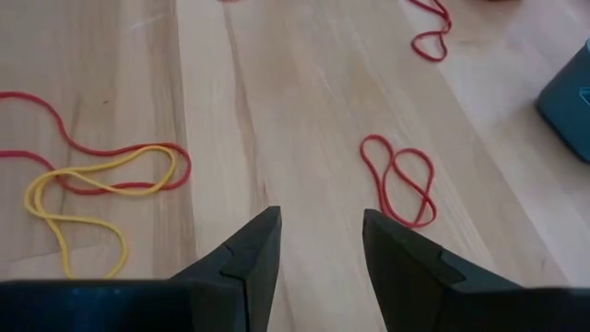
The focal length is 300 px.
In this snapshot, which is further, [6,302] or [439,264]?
[439,264]

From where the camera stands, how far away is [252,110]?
22.8 cm

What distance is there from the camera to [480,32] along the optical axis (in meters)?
0.329

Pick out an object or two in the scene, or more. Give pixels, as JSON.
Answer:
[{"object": "red band", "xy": [400, 175]}]

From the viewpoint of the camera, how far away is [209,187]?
0.631 ft

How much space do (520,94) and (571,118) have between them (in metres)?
0.050

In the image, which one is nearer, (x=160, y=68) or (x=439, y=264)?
(x=439, y=264)

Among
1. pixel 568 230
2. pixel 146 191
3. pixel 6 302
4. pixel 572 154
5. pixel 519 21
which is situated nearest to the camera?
pixel 6 302

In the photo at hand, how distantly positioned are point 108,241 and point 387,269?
6.18 inches

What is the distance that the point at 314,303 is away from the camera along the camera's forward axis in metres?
0.168

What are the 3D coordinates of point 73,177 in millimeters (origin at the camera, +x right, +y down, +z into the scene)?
(-138, 6, 182)

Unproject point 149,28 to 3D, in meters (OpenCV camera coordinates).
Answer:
(-0.126, -0.120, 0.254)

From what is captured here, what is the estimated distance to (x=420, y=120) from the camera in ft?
0.820

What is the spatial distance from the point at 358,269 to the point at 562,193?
0.187 meters

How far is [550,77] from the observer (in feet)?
1.015

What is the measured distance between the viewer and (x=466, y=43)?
31.5cm

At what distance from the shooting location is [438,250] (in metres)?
0.074

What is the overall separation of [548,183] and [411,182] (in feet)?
0.401
